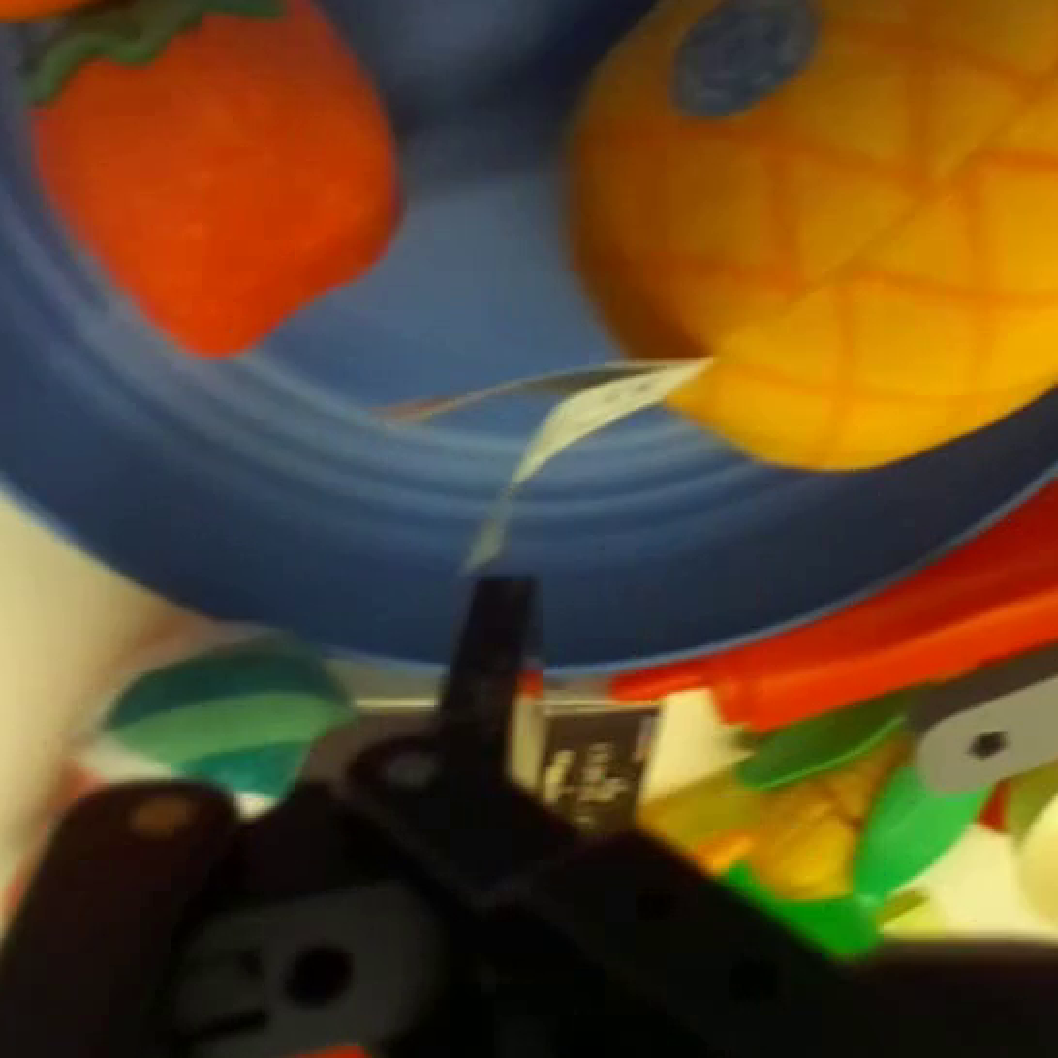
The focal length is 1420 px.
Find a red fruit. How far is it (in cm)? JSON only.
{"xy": [219, 163], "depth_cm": 19.9}
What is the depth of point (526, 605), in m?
0.15
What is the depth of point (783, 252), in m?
0.19
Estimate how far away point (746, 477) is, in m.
0.29
